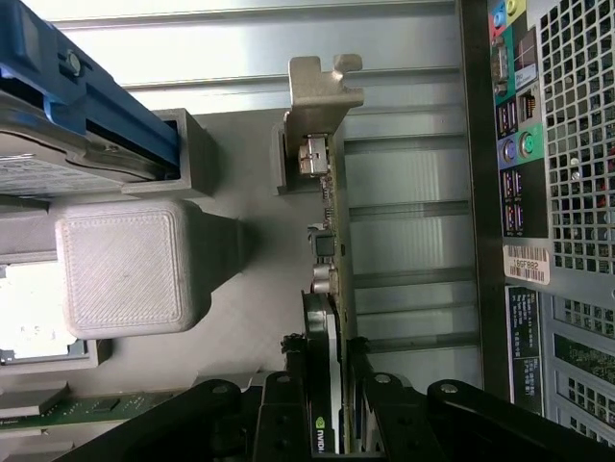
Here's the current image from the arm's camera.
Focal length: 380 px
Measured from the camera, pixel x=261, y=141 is 0.22 m away.
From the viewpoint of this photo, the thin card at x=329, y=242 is 0.15 m away.
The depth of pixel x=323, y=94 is 0.11 m.
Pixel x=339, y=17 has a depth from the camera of 0.22 m.
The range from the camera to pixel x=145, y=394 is 0.22 m.
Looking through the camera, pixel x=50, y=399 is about 0.20 m away.
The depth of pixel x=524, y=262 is 0.19 m.
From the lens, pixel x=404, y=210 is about 0.22 m away.
